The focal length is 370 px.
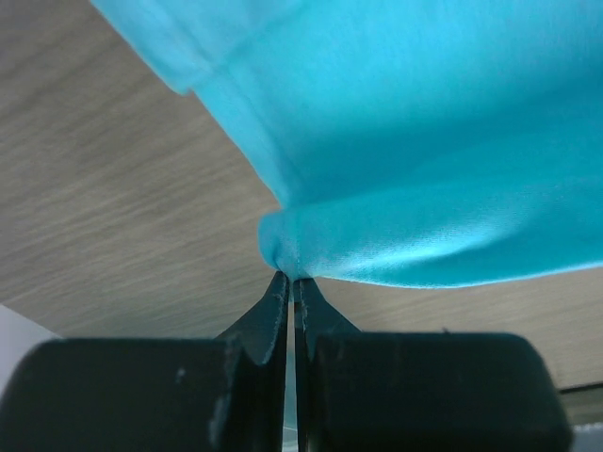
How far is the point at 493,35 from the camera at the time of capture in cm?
14.3

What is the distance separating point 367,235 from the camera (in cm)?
15.8

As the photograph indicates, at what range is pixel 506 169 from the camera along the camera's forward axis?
0.167 metres

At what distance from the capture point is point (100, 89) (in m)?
0.159

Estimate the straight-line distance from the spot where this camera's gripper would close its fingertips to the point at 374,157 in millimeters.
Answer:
71

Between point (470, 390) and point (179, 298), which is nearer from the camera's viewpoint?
point (470, 390)

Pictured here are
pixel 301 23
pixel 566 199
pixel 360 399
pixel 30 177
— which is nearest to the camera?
pixel 360 399

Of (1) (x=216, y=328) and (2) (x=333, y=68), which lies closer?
(2) (x=333, y=68)

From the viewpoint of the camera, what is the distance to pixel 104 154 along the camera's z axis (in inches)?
7.15

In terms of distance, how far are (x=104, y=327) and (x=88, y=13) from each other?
23.5 cm

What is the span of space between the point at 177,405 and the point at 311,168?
16.1cm

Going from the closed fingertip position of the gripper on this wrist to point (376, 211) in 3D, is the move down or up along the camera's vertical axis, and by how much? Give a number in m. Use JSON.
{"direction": "up", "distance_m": 0.026}

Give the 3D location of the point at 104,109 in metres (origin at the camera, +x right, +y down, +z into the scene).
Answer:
(-0.089, -0.053, 0.165)

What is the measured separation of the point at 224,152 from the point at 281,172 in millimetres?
30

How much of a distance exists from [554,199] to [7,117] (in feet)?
0.819

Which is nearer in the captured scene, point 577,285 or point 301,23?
point 301,23

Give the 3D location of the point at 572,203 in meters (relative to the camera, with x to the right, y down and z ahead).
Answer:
(0.120, -0.011, 0.162)

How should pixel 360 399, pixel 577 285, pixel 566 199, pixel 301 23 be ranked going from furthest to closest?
pixel 577 285
pixel 566 199
pixel 301 23
pixel 360 399

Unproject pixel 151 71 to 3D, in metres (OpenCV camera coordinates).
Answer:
(-0.063, -0.066, 0.154)

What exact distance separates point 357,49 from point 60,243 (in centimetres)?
20.5

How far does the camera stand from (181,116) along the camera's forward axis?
0.553 feet

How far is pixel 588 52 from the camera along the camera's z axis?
147mm

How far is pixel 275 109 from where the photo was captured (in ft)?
0.537

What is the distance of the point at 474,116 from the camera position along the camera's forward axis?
16.5 centimetres

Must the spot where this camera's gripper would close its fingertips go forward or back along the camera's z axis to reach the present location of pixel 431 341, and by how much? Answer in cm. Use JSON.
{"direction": "back", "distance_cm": 11.5}

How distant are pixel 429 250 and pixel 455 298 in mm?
132

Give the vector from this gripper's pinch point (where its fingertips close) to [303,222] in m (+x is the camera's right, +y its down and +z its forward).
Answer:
(0.004, -0.021, 0.015)
